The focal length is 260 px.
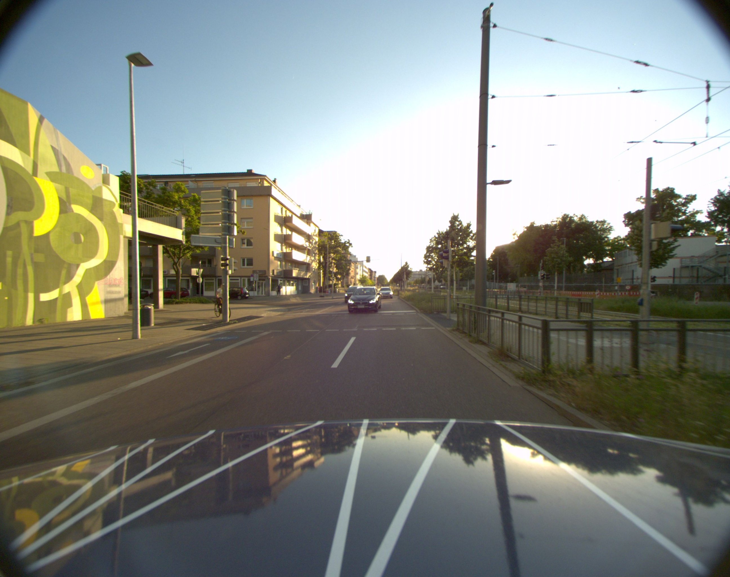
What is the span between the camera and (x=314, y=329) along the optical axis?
412 inches

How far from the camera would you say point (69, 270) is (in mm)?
10724

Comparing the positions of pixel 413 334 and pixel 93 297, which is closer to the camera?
pixel 413 334

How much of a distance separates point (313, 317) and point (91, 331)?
870 cm

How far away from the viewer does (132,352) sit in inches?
276

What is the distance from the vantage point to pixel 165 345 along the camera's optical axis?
26.0 feet

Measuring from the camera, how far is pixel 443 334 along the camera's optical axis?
8.60m

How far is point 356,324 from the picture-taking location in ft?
37.7

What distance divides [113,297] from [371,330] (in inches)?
505

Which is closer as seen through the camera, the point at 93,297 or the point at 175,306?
the point at 93,297

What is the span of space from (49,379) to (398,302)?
21.2 meters

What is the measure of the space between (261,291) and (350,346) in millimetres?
33779

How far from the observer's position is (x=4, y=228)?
889cm

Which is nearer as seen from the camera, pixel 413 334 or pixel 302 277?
pixel 413 334

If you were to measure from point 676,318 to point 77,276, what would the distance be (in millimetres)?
27519

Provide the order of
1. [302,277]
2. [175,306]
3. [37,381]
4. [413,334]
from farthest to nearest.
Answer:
[302,277]
[175,306]
[413,334]
[37,381]

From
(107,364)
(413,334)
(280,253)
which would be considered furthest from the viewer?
(280,253)

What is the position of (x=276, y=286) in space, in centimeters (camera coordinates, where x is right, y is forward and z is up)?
(-1413, 4044, 71)

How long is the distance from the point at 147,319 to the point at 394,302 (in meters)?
18.3

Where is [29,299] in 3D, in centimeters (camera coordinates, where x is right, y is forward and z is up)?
(-1252, 954, -30)

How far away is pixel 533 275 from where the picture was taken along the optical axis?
77965 mm

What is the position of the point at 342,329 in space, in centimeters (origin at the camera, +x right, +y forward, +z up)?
(-96, 1020, -151)

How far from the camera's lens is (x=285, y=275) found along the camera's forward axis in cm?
4004
